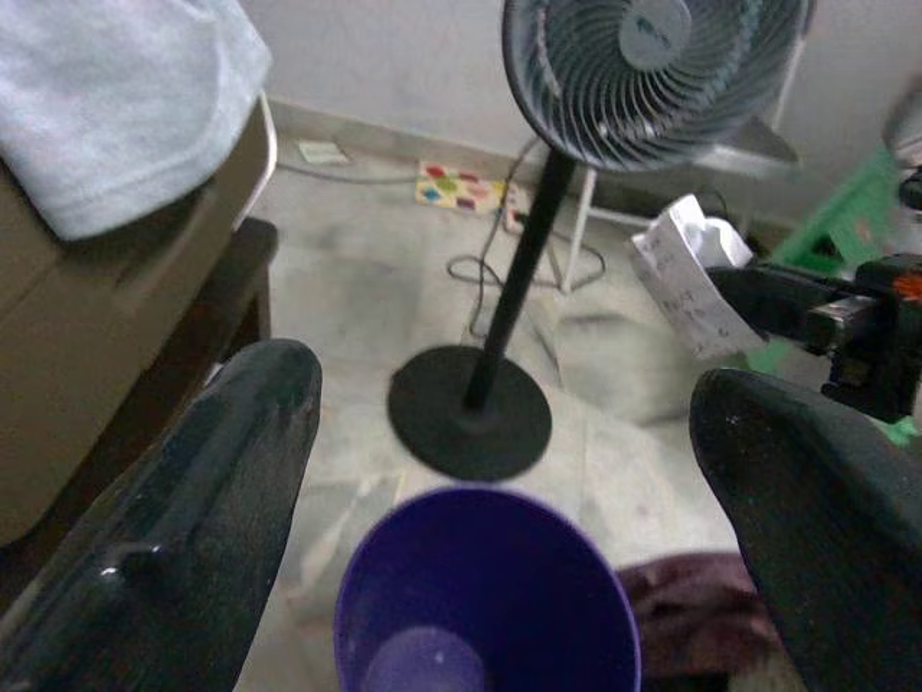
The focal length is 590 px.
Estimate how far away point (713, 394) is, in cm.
9.7
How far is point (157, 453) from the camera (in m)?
0.065
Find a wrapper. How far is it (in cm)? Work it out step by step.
Pixel: (687, 276)
Edge pixels: (660, 216), (753, 348)
Size in the image = √((753 − 660)² + (348 − 216)²) = 161 px
Physical size ≈ 8.4 cm
Distance from the camera = focal length × physical size / size in the image = 590 × 8.4 / 161 = 30.8 cm
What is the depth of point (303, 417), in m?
0.093
